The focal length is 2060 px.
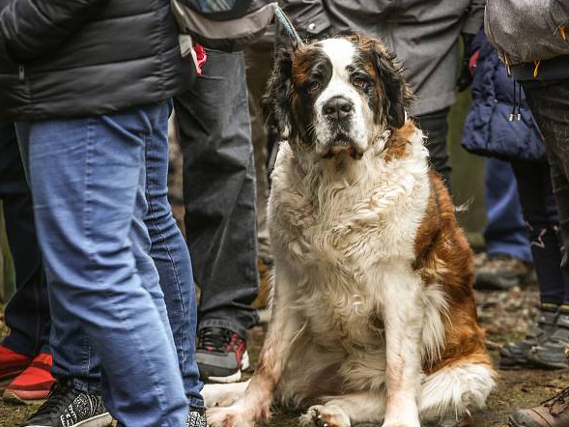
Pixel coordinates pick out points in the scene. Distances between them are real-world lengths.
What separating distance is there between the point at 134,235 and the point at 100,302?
482 mm

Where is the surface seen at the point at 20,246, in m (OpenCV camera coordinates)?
(-1.10, 0.14, 8.59)

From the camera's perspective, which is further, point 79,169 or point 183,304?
point 183,304

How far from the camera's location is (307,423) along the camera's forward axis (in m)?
7.87

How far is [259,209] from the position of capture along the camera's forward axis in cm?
1263

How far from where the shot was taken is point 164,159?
6326 mm

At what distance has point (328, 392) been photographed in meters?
8.51

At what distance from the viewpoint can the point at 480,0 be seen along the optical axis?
9.47 m

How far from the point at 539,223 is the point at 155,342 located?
505 centimetres

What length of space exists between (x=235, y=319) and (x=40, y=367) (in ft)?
4.10

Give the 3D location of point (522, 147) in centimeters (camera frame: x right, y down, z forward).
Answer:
(111, -31, 962)

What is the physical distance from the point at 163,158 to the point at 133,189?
0.85 metres

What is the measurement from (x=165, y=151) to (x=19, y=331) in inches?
102

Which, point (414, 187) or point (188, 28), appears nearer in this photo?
point (188, 28)

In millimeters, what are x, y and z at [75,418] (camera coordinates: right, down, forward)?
(-726, 714, 7189)

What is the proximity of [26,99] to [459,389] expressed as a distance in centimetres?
316

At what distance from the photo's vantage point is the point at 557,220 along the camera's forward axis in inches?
398

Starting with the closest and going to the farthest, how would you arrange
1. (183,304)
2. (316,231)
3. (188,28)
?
(188,28)
(183,304)
(316,231)

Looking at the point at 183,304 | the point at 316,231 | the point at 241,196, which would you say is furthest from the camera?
the point at 241,196

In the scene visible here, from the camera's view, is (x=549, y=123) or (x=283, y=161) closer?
(x=549, y=123)

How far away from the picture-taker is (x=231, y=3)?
514 cm

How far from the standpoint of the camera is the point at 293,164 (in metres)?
8.29

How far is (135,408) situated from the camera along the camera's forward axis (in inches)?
216
